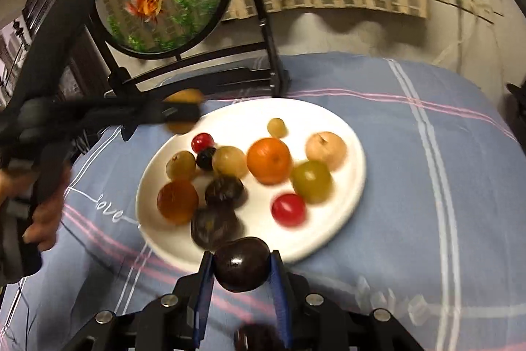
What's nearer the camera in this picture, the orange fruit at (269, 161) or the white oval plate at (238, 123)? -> the orange fruit
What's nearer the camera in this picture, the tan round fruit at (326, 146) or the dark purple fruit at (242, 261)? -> the dark purple fruit
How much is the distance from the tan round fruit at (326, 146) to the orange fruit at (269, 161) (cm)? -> 6 cm
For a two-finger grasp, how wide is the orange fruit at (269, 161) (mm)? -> 44 mm
